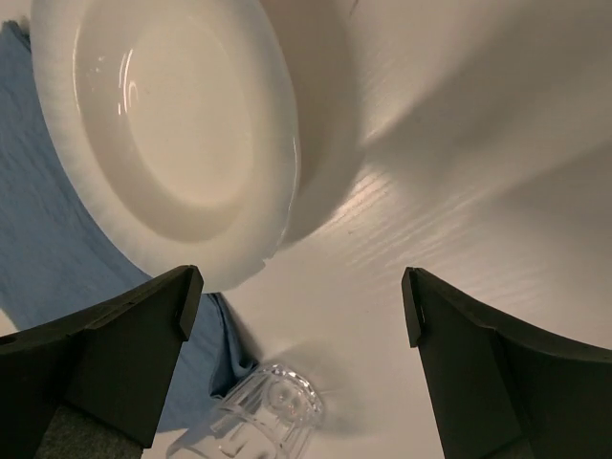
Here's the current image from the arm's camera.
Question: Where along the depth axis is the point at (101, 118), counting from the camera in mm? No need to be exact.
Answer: roughly 254 mm

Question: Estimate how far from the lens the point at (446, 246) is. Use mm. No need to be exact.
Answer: roughly 187 mm

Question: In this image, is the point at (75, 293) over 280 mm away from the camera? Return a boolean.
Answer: true

